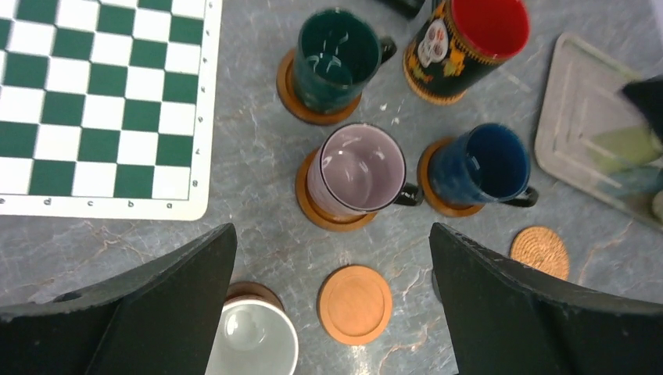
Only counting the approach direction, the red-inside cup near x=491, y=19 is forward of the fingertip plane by 34.6 centimetres.
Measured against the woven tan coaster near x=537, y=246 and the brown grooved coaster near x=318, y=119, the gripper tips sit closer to the brown grooved coaster.
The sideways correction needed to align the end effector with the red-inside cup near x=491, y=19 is 19.5 centimetres to the right.
